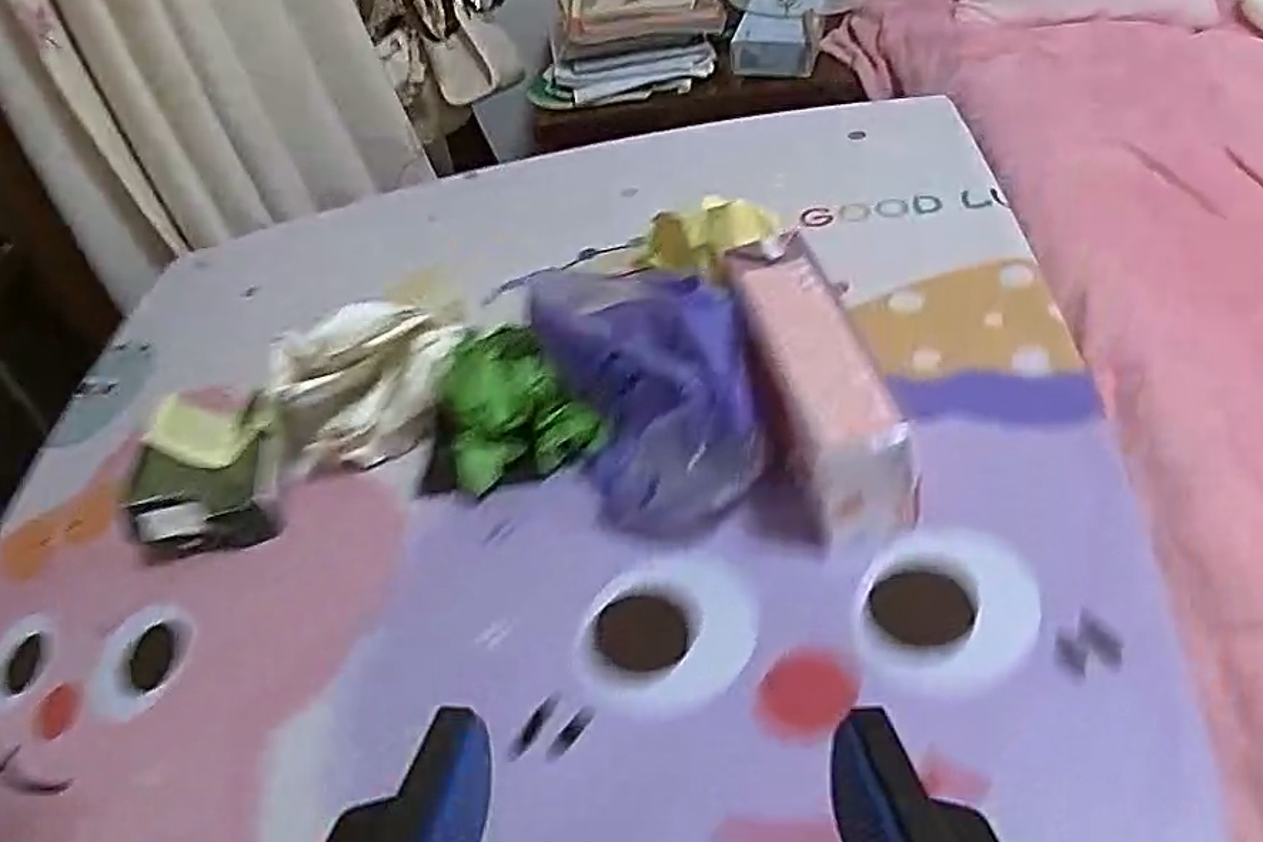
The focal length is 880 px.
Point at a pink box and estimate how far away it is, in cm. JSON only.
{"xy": [842, 428], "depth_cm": 28.8}
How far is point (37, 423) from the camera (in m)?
0.759
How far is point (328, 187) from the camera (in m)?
0.871
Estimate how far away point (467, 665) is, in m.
0.324
